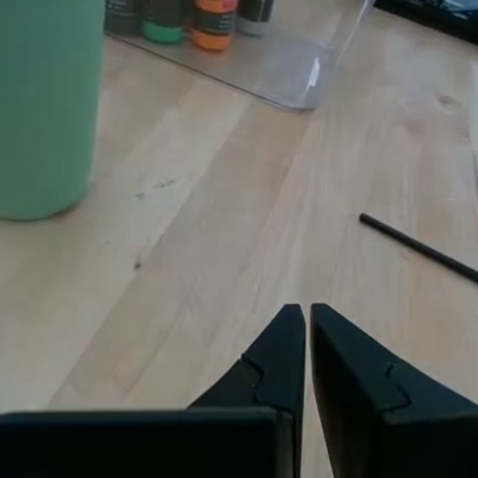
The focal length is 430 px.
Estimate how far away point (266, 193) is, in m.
0.268
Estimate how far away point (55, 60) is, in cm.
15.6
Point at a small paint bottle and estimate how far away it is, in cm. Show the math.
Position in the image: (205, 32)
Edge pixels: (193, 23), (234, 26)
Apparent span = √((234 − 193)² + (26 − 23)²) = 41 px
Actual span ≈ 3.4 cm
Depth = focal length × actual span ÷ apparent span = 430 × 3.4 ÷ 41 = 35.7 cm
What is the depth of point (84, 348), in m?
0.176
